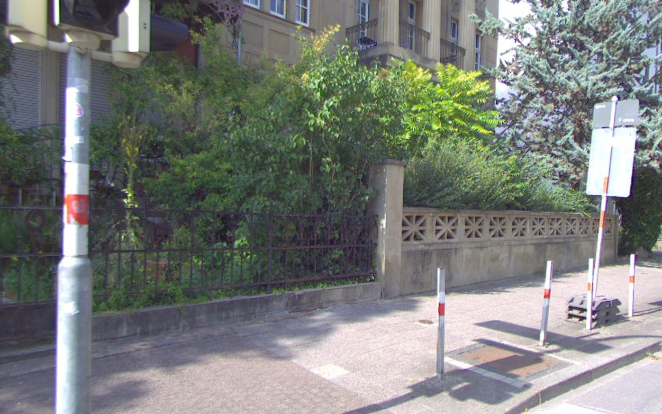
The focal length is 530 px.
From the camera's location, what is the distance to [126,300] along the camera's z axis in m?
5.47

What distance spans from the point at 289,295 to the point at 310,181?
1526mm

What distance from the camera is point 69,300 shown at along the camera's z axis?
492 cm

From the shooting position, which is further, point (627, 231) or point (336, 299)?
point (627, 231)

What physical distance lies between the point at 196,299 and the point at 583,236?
11.0m

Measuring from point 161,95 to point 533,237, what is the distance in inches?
316

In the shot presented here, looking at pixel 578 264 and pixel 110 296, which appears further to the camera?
pixel 578 264

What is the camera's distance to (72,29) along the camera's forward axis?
8.34ft

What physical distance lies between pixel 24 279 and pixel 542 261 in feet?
32.9

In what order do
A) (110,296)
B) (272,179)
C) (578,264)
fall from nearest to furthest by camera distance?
(110,296) → (272,179) → (578,264)

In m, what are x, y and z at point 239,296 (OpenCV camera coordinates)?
(-1.05, 1.01, 6.14)

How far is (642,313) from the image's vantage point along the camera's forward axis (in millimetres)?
7386

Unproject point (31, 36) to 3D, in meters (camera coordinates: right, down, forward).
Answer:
(-1.43, -0.78, 2.60)

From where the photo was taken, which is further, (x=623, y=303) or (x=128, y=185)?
(x=128, y=185)

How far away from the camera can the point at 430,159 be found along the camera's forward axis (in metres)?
8.82

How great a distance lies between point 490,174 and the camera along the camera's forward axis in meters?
9.92

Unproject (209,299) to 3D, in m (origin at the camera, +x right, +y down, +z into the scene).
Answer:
(-1.35, 0.99, 5.91)

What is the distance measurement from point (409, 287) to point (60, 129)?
5.91 m

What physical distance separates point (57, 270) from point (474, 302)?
5509 mm

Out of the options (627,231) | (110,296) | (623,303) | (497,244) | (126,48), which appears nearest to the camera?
(126,48)

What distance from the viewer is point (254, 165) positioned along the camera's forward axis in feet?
23.1

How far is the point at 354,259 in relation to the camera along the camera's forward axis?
316 inches

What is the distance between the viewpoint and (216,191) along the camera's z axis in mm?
8668
